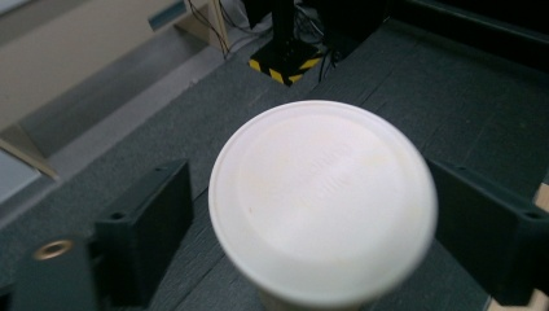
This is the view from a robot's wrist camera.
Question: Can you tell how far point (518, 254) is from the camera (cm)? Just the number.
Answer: 6.7

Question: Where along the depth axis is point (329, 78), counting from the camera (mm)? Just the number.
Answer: 647

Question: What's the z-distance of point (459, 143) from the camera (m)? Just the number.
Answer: 0.524

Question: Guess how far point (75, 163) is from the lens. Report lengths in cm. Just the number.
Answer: 140.9

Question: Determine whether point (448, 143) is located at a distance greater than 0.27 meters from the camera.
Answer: Yep

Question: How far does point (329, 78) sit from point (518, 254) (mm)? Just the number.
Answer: 618

